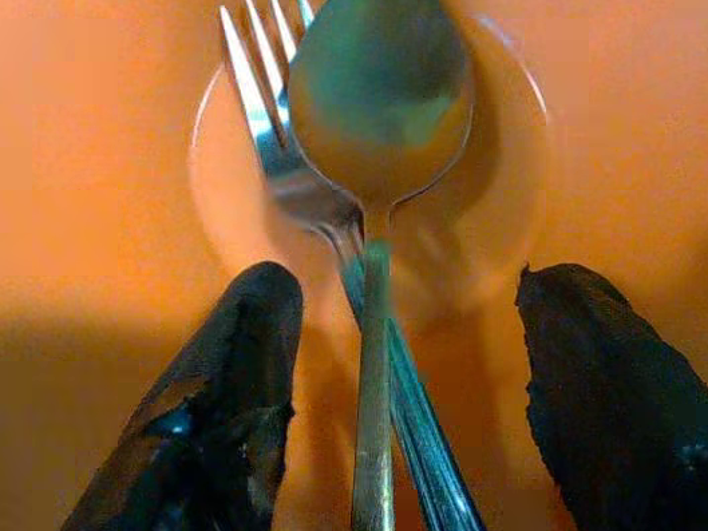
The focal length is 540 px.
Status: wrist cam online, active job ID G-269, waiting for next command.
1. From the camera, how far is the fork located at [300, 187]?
128 mm
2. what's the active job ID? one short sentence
The active job ID is G-269.
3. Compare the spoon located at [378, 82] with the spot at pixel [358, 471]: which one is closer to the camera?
the spot at pixel [358, 471]
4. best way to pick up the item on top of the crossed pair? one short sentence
Grip it by the handle and lift it straight up so it doesn't drag the one underneath.
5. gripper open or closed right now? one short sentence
The gripper is open.
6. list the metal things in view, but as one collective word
Cutlery
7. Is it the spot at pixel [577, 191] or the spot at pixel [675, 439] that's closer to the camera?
the spot at pixel [675, 439]
